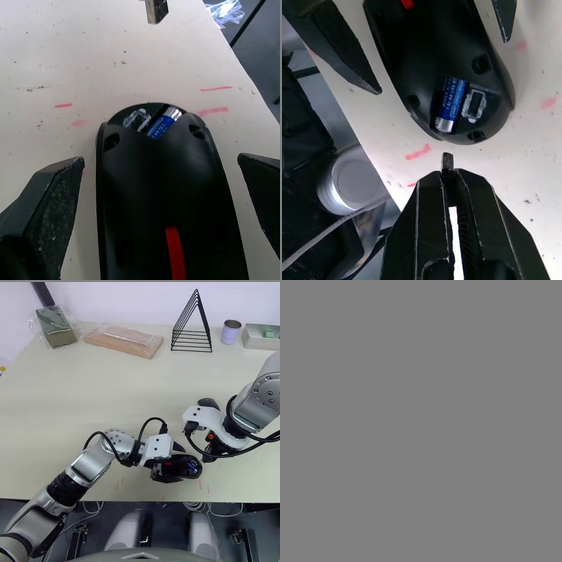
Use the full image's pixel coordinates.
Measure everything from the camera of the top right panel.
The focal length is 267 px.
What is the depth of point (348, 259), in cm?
60.3
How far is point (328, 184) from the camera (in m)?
0.35
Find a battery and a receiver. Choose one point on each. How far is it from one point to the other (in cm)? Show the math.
Battery: pixel (448, 104), depth ≈ 14.4 cm
Receiver: pixel (447, 161), depth ≈ 10.0 cm
Offset across the image ≈ 3.1 cm
Depth offset = 14.4 − 10.0 = 4.4 cm
Distance = √(offset across the image² + depth offset²) = √(3.1² + 4.4²) = 5.4 cm
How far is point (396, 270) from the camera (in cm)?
5.8
